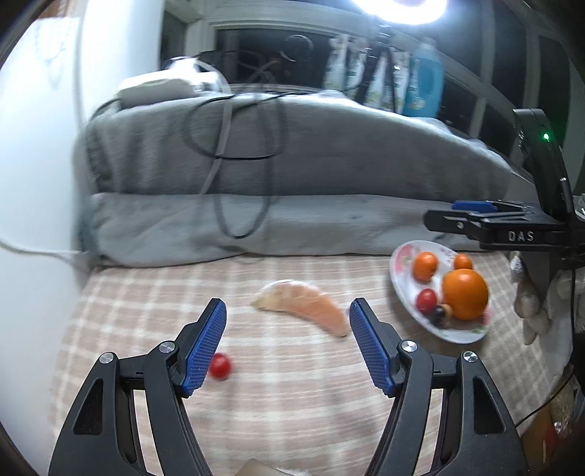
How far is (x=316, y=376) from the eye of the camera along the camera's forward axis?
0.189m

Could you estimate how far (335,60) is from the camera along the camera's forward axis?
1.625 feet

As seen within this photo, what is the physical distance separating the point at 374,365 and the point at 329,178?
27.1 centimetres

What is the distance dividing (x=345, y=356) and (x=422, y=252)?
0.205 meters

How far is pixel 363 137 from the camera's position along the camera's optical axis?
267 mm

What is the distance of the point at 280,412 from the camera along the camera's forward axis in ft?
0.521

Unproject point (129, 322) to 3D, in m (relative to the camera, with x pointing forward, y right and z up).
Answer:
(0.203, -0.185, -0.093)

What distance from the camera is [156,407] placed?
0.042 meters

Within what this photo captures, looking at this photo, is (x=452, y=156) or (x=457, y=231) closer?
(x=457, y=231)

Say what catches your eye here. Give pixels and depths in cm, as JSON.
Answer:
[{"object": "bottle labels", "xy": [416, 105], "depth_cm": 51.3}, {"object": "checked cloth", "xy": [274, 403], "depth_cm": 16.6}, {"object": "cherry tomato", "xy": [220, 365], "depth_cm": 17.4}, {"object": "grey blanket", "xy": [293, 176], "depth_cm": 29.7}, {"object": "peeled pomelo wedge", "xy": [305, 307], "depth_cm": 23.8}]

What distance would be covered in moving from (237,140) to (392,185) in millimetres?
238

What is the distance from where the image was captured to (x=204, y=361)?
0.078 meters

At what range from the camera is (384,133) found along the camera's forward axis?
264mm

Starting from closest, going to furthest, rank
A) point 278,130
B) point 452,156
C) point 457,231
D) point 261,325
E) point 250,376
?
1. point 457,231
2. point 250,376
3. point 261,325
4. point 278,130
5. point 452,156

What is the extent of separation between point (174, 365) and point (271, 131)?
0.861 ft

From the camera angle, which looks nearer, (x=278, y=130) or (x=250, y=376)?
(x=250, y=376)

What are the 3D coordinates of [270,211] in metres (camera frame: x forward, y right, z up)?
(0.281, -0.023, 0.040)

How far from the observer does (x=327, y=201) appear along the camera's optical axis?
301 millimetres
